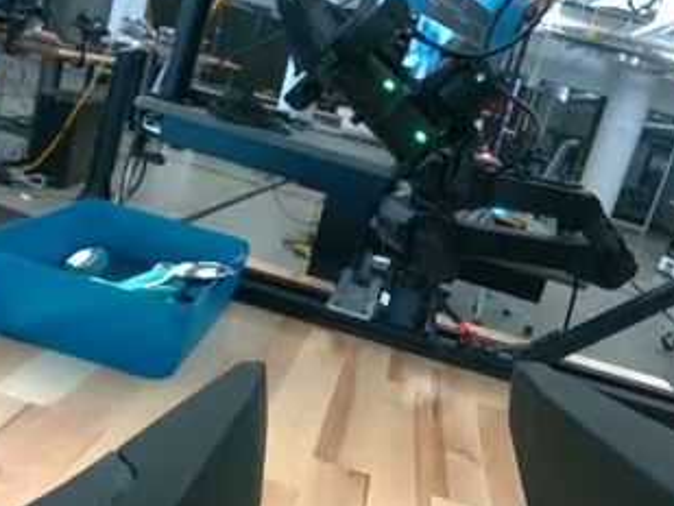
The distance between the lens and the surface at (20, 88) is 5.000m.
The depth of the surface at (459, 1) is 1.145m.
The distance from the surface at (25, 210) to the surface at (20, 88) is 1.499m.
The surface at (583, 437) lies at roughly 0.081m from the camera.
